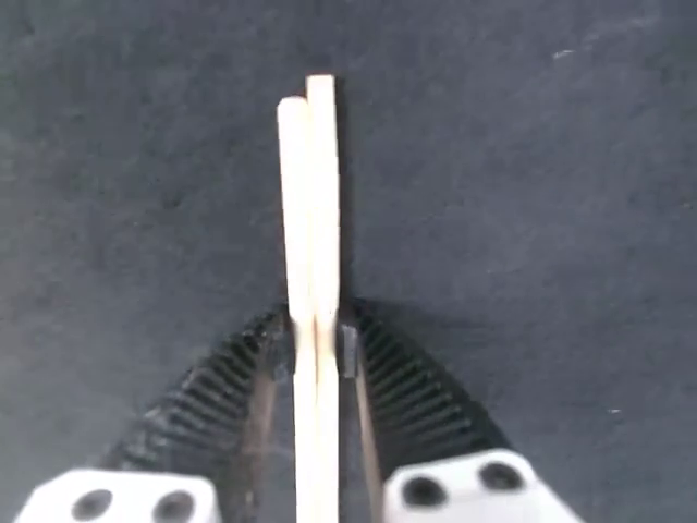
Seen from the camera, the point at 677,96 lies at a depth of 9cm.
By my estimate, the point at 553,174 is 10cm from the camera.
distance from the point at 640,464 to the point at 662,71 is roughly 11cm
Along the camera's viewing axis, the point at 334,203 is 10cm out.
The depth at the point at 650,32 is 9cm.
The photo places the point at 429,317 at a depth of 12cm.
